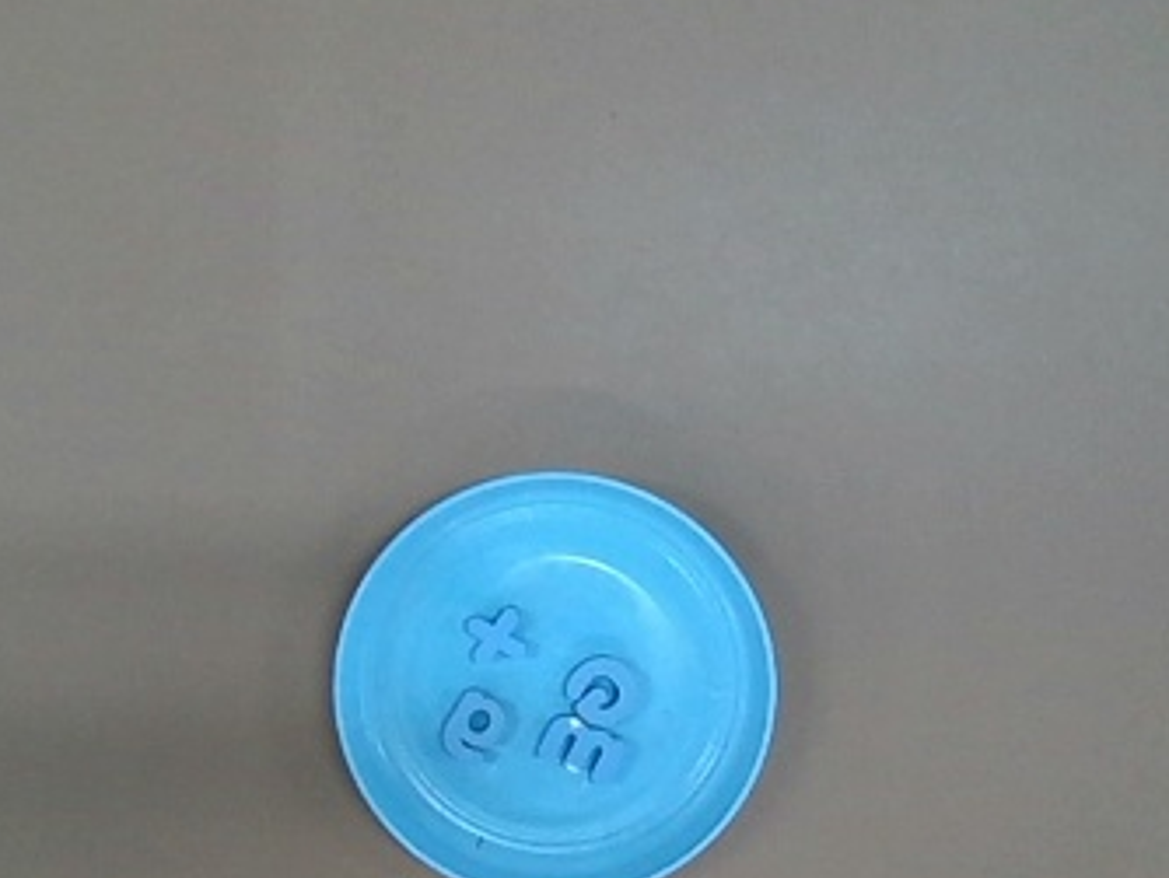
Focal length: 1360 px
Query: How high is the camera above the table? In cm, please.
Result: The lens's height over the table is 61.7 centimeters.
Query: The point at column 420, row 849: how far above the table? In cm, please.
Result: Relative to the table, the height of the point at column 420, row 849 is 2.2 centimeters.
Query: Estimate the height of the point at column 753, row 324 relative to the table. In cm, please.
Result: Measured up from the table, the point at column 753, row 324 is at 0.0 centimeters.
